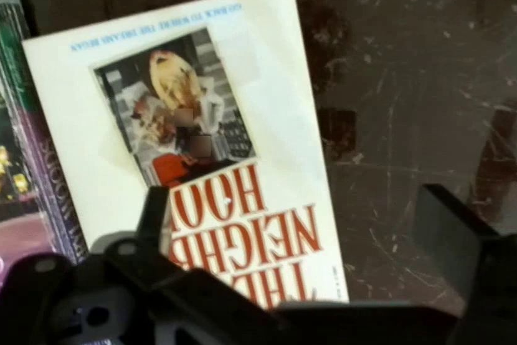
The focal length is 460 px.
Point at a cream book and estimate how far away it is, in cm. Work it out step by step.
Pixel: (172, 85)
Opposite edges: (70, 189), (319, 139)
Span in the image = √((319 - 70)² + (189 - 139)²) = 254 px
Actual span ≈ 11.5 cm
Distance = focal length × actual span / span in the image = 460 × 11.5 / 254 = 20.8 cm
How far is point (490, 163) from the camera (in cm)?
21.5
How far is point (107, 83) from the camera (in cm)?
19.5
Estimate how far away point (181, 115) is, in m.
0.202
